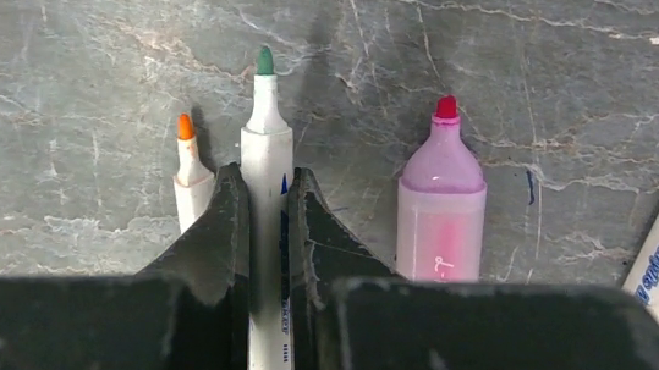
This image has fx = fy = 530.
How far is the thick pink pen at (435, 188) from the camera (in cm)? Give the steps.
Actual size ~ 2.3 cm
Endpoints: (398, 187), (485, 190)
Size in pixels = sqrt((485 - 398)**2 + (190 - 187)**2) = 87 px
Depth = focal length * actual size / size in pixels = 530 * 2.3 / 87 = 14.0 cm
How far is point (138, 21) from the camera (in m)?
0.153
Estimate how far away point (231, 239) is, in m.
0.093
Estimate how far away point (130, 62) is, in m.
0.157
